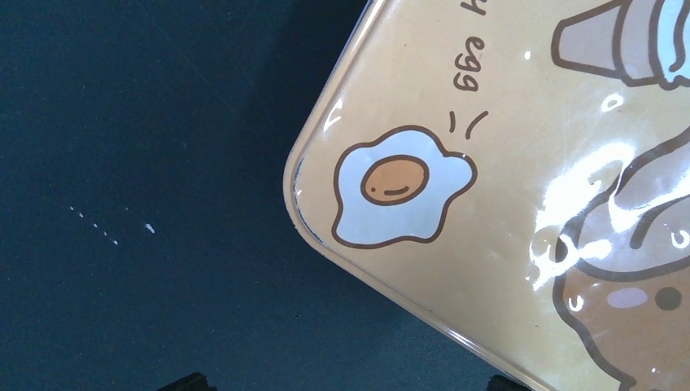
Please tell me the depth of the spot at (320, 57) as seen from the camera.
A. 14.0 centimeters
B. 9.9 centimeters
A.
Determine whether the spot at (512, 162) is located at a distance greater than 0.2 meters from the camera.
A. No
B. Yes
A.
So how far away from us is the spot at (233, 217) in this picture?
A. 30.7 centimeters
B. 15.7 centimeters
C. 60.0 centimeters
B.
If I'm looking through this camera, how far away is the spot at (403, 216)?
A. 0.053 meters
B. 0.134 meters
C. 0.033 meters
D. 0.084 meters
D.
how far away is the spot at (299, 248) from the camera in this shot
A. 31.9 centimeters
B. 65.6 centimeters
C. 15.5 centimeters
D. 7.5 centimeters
C.
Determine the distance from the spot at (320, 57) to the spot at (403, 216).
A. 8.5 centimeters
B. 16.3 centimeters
A.
